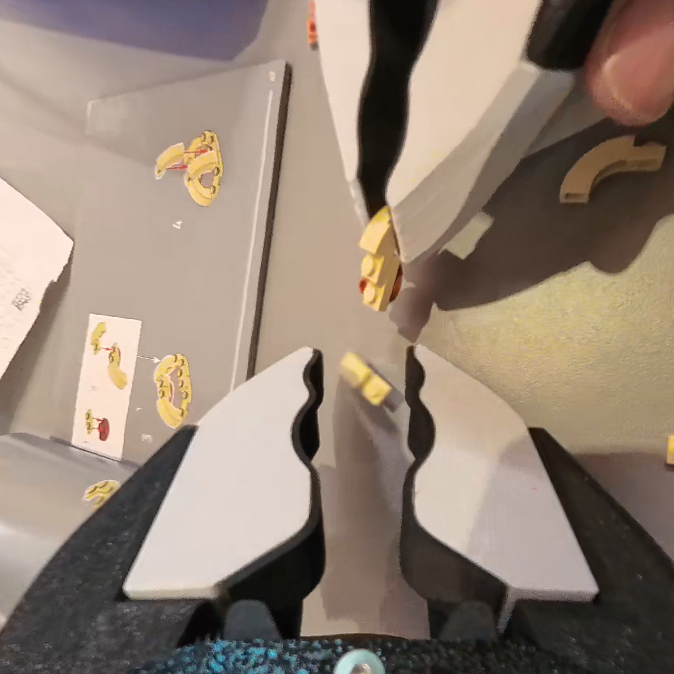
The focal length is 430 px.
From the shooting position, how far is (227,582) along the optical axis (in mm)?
60

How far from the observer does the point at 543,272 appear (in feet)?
0.44

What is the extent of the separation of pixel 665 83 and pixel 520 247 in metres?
0.07

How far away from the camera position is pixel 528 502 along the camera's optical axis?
0.230 ft

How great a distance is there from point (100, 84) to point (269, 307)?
16.8 centimetres

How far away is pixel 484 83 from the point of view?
0.08 meters

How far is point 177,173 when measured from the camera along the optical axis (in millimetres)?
215

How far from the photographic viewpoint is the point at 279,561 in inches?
2.51

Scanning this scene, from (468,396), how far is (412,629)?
9.6cm

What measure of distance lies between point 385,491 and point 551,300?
0.09m

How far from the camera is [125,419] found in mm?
211

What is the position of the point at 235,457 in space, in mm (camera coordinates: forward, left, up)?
(84, 20, -25)

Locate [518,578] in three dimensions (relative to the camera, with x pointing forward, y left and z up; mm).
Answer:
(58, -27, -36)

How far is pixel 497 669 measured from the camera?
44 millimetres

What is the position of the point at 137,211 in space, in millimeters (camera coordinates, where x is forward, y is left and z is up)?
(225, 96, 59)

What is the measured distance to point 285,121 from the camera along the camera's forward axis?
0.627ft
